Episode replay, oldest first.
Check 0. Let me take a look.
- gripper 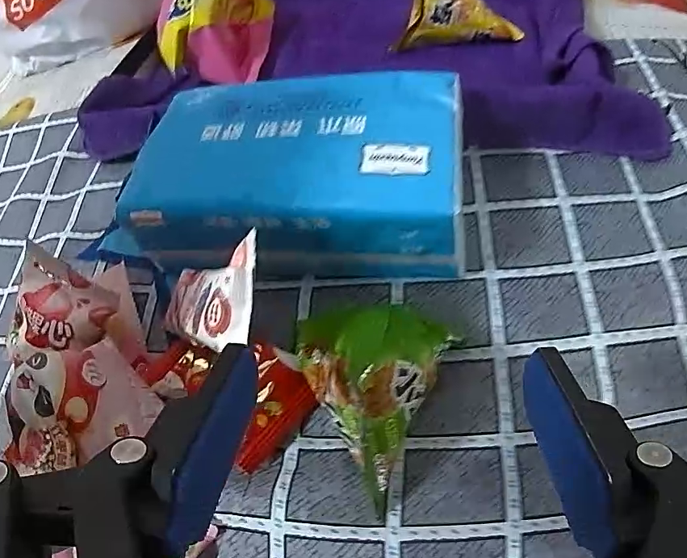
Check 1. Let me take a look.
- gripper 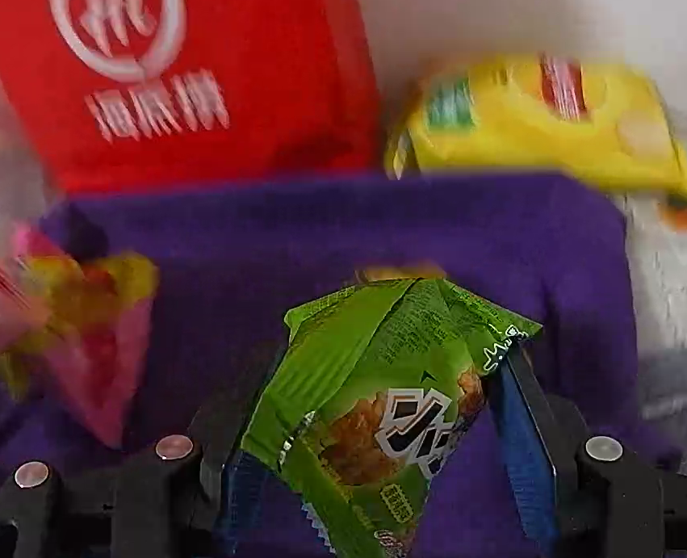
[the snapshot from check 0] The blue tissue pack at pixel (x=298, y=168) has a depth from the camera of 19.6 centimeters.
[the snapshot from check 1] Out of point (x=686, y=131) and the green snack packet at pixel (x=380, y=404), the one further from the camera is point (x=686, y=131).
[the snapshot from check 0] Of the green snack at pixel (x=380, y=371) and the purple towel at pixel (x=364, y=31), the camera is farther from the purple towel.
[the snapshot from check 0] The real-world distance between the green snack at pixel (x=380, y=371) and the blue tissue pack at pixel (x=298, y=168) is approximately 9.0 centimeters.
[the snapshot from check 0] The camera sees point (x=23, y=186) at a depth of 32.5 centimeters.
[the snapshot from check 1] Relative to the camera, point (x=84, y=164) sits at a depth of 29.5 centimeters.
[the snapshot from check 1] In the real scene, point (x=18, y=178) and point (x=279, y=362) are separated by 32.9 centimeters, point to point.
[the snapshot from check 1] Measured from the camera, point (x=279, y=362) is 9.9 centimeters away.
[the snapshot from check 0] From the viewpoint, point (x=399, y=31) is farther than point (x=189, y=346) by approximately 12.3 centimeters.
